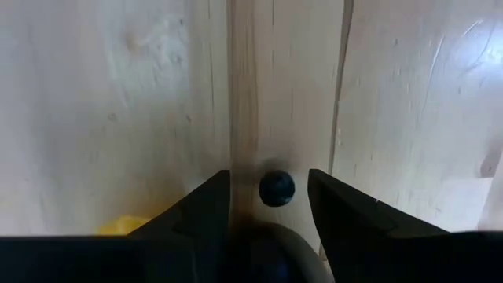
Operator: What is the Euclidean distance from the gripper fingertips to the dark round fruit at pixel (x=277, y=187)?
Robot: 0.2 centimeters.
